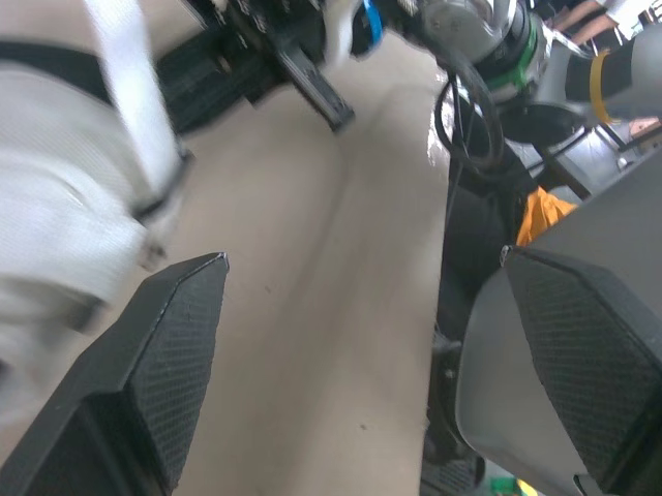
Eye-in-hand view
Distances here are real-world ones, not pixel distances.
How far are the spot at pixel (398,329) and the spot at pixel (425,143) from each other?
17.9 cm
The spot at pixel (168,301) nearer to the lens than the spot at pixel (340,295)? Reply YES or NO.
YES
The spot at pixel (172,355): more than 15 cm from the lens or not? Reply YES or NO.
NO
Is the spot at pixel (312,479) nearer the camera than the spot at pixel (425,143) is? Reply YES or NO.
YES
